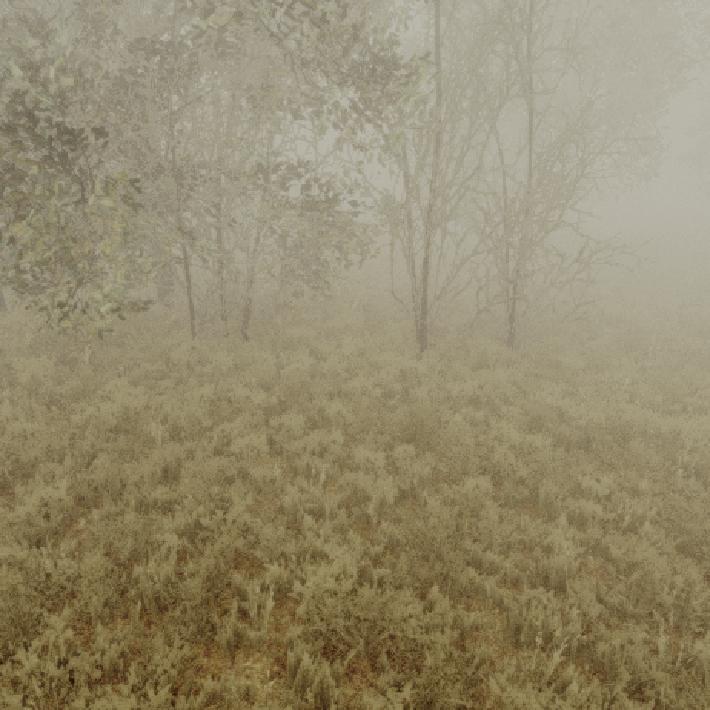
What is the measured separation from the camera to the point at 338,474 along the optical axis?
662cm

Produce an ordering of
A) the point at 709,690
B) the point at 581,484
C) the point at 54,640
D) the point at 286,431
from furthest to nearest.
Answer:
the point at 286,431, the point at 581,484, the point at 709,690, the point at 54,640

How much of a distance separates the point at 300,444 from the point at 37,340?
6919 millimetres

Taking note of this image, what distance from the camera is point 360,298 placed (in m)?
13.1

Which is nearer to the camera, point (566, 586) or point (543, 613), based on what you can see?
point (543, 613)

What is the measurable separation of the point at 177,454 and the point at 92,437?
1235 mm

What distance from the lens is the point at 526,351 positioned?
10742 mm

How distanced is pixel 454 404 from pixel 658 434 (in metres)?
2.97

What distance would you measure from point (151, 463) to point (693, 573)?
5.43 metres

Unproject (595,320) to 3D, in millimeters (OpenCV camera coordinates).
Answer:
(5713, -901, 12340)

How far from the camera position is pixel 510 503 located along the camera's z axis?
20.5 ft

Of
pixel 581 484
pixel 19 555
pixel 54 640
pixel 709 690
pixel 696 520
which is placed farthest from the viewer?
pixel 581 484

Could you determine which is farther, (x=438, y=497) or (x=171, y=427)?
(x=171, y=427)

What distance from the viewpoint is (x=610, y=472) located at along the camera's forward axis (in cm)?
678

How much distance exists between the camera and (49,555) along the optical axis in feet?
15.9

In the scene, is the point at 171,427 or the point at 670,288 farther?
the point at 670,288

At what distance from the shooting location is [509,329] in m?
10.7

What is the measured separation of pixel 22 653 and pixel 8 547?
133cm

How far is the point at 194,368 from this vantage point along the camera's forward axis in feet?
30.2

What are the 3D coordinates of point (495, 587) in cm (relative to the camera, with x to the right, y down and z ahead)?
(127, 213, 492)

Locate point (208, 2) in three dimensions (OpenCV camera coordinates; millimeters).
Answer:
(-2076, -4986, 6345)

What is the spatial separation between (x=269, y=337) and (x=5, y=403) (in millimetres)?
4640
